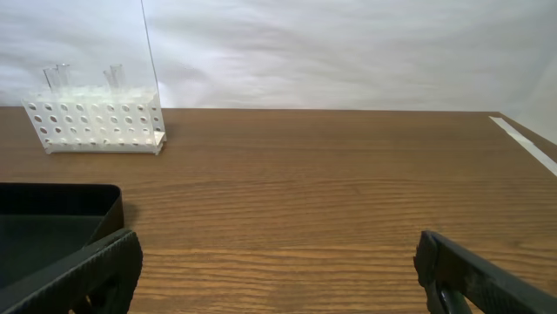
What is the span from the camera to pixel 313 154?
47.2 cm

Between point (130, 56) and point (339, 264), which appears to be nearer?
point (339, 264)

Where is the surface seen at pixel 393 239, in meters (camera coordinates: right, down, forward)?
(0.133, 0.091, 0.324)

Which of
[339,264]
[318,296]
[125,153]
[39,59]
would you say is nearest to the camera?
[318,296]

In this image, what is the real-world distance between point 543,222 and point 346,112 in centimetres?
37.1

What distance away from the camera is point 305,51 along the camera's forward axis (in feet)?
1.862

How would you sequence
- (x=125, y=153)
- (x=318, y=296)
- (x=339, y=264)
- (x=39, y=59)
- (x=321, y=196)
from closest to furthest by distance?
(x=318, y=296) → (x=339, y=264) → (x=321, y=196) → (x=125, y=153) → (x=39, y=59)

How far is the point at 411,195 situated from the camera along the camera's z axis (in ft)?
1.284

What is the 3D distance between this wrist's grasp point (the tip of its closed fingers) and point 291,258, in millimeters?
211

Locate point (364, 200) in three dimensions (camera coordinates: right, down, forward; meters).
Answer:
(0.116, 0.054, 0.380)

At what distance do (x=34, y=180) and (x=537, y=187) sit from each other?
28.47 inches

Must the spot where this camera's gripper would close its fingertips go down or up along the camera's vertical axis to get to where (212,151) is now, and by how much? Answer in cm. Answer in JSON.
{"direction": "up", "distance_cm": 4.5}

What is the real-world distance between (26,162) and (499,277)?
22.47 inches

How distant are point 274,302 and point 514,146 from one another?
0.534 m

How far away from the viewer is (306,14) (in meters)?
0.531

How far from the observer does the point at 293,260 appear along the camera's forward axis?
295mm

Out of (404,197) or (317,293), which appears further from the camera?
(404,197)

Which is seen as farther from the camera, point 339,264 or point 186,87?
point 186,87

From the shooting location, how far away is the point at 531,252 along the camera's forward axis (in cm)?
31.4

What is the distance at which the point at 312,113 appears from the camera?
0.613 m

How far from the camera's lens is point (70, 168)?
0.424 m

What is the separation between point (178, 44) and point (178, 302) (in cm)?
47.6

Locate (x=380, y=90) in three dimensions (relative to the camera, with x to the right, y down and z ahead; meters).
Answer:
(0.225, -0.151, 0.617)

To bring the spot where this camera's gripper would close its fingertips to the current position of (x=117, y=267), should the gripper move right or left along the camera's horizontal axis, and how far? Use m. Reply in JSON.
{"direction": "left", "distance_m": 0.048}

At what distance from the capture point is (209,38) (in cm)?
55.2

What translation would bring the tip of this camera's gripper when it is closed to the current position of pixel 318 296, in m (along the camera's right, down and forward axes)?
(0.038, 0.096, 0.164)

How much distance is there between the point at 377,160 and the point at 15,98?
0.743 metres
